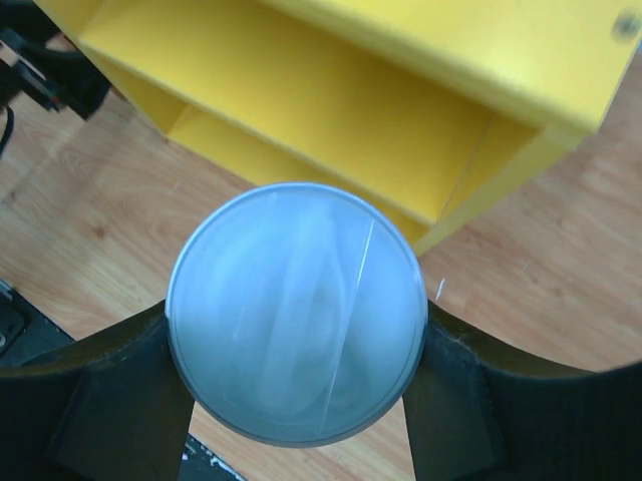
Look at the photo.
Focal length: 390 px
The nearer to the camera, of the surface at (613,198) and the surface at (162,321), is the surface at (162,321).
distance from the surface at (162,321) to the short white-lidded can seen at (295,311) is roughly 3.5cm
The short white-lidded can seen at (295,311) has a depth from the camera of 10.4cm.
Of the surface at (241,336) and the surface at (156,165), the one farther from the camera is the surface at (156,165).
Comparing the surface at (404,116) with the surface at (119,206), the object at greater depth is the surface at (119,206).
